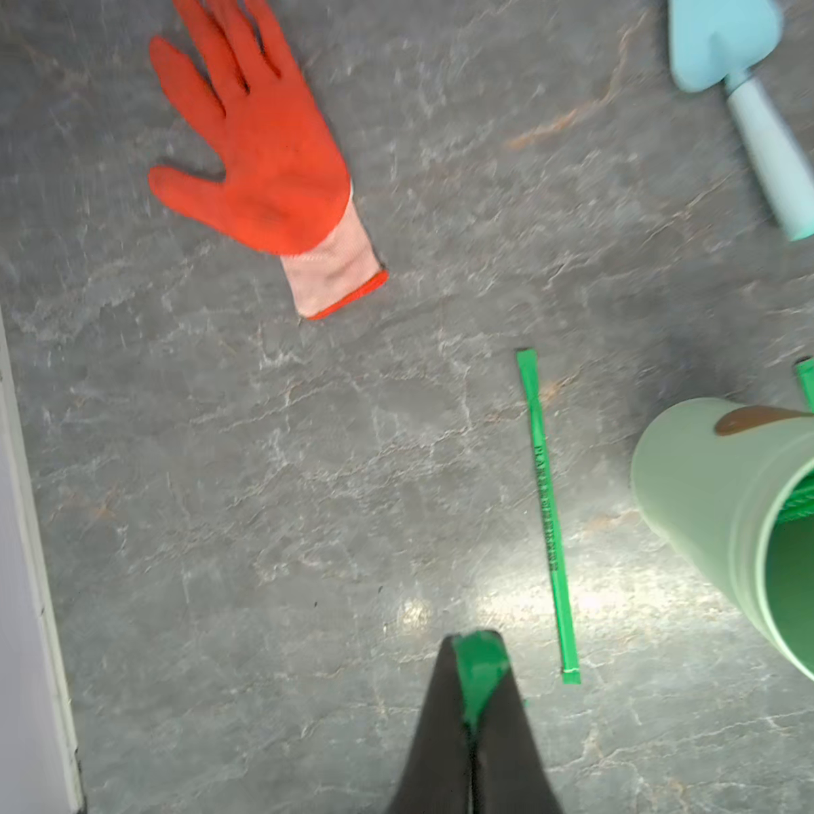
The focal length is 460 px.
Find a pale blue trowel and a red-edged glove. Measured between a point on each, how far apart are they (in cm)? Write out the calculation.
Pale blue trowel: pixel (722, 32), depth ≈ 30.6 cm
Red-edged glove: pixel (279, 205), depth ≈ 33.2 cm
Offset across the image ≈ 32.2 cm
Depth offset = 33.2 − 30.6 = 2.6 cm
Distance = √(offset across the image² + depth offset²) = √(32.2² + 2.6²) = 32.3 cm
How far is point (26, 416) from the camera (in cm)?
36.1
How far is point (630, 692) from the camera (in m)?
0.35
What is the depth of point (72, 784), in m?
0.39
